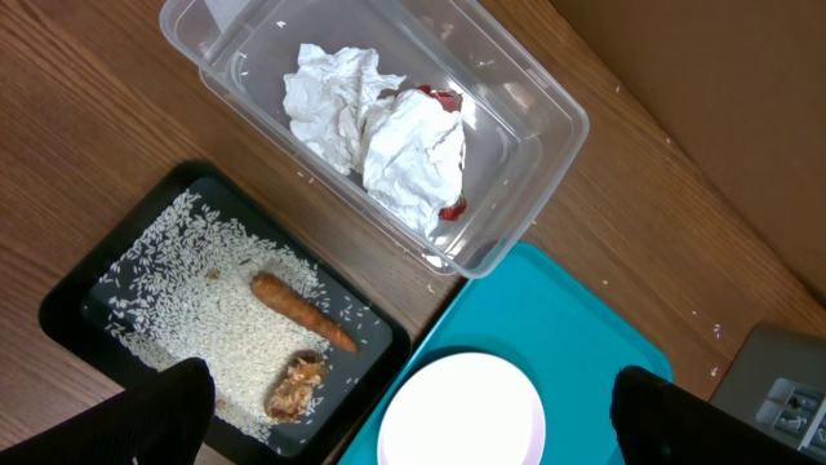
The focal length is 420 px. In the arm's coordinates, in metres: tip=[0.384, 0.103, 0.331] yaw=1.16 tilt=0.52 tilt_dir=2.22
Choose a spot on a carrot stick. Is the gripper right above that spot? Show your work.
Carrot stick: pixel (274, 292)
Going straight down, the gripper lands at: (321, 265)
Error right in the image ≈ -0.045 m
Error up in the image ≈ -0.023 m
Image right, in the arm's axes = (cos(yaw), sin(yaw)) = (cos(1.16), sin(1.16)) = (0.399, 0.917)
Image up, in the arm's axes = (-sin(yaw), cos(yaw)) = (-0.917, 0.399)
Move = error right × image right + error up × image up = -0.045 × (0.399, 0.917) + (-0.023) × (-0.917, 0.399) = (0.003, -0.050) m
Target = tip + move = (0.384, 0.103) + (0.003, -0.050) = (0.387, 0.053) m
Distance to move = √(0.003² + (-0.050)²) = 0.050 m
Lined up (within 0.02 m)? 0.050 ≥ 0.02, so no
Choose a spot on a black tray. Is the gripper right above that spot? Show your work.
Black tray: pixel (75, 309)
Going straight down, the gripper lands at: (321, 265)
Error right in the image ≈ -0.212 m
Error up in the image ≈ -0.037 m
Image right, in the arm's axes = (cos(yaw), sin(yaw)) = (cos(1.16), sin(1.16)) = (0.399, 0.917)
Image up, in the arm's axes = (-sin(yaw), cos(yaw)) = (-0.917, 0.399)
Move = error right × image right + error up × image up = -0.212 × (0.399, 0.917) + (-0.037) × (-0.917, 0.399) = (-0.051, -0.209) m
Target = tip + move = (0.384, 0.103) + (-0.051, -0.209) = (0.333, -0.106) m
Distance to move = √((-0.051)² + (-0.209)²) = 0.215 m
Lined up (within 0.02 m)? 0.215 ≥ 0.02, so no
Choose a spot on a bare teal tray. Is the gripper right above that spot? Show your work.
Bare teal tray: pixel (525, 317)
Going straight down, the gripper lands at: (321, 265)
Error right in the image ≈ 0.225 m
Error up in the image ≈ -0.061 m
Image right, in the arm's axes = (cos(yaw), sin(yaw)) = (cos(1.16), sin(1.16)) = (0.399, 0.917)
Image up, in the arm's axes = (-sin(yaw), cos(yaw)) = (-0.917, 0.399)
Move = error right × image right + error up × image up = 0.225 × (0.399, 0.917) + (-0.061) × (-0.917, 0.399) = (0.146, 0.182) m
Target = tip + move = (0.384, 0.103) + (0.146, 0.182) = (0.530, 0.285) m
Distance to move = √(0.146² + 0.182²) = 0.233 m
Lined up (within 0.02 m)? 0.233 ≥ 0.02, so no
